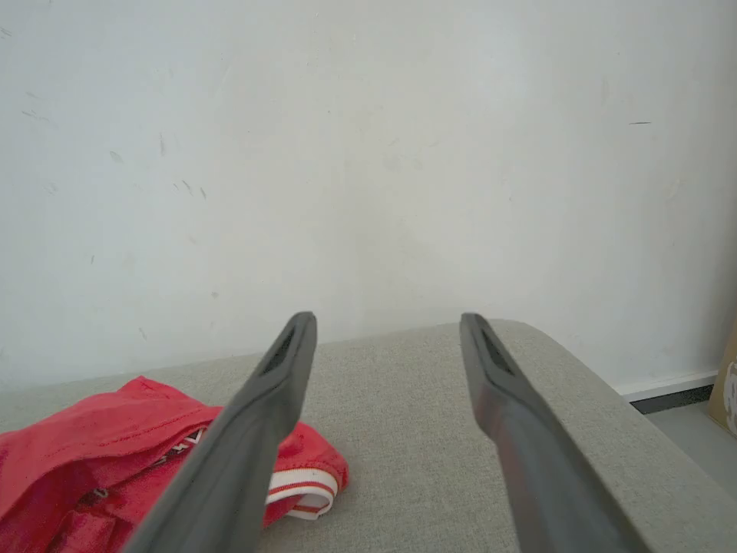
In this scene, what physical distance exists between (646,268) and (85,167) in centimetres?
83.6

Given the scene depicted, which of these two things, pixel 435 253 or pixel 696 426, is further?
pixel 696 426

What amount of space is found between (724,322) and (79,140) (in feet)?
3.528

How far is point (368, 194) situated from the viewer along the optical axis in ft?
1.707

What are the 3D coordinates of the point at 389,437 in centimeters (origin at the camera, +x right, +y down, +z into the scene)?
(1.7, 13.3, 31.2)

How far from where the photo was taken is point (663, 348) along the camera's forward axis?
0.671m

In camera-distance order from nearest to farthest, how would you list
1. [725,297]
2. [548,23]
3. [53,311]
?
1. [548,23]
2. [53,311]
3. [725,297]

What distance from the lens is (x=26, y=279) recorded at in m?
0.528

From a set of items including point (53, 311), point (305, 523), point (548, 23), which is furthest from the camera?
point (53, 311)

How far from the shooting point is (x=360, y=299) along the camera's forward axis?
57.3 centimetres

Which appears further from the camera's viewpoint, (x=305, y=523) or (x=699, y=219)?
(x=699, y=219)

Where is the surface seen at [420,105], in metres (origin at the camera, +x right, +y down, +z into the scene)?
(0.067, -0.223, 0.488)

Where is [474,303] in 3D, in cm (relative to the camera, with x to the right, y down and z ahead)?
(16.6, 4.3, 59.1)

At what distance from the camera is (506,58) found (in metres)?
0.478

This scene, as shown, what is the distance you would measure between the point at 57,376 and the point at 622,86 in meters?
0.930

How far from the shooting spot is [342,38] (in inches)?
17.91

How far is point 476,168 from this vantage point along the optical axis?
522 millimetres

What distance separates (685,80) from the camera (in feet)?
1.649

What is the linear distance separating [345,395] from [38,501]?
0.757 feet

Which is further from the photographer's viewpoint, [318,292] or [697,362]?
[697,362]

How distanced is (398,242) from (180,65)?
1.131ft

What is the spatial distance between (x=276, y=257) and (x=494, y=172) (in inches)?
12.98

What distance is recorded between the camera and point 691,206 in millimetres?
572
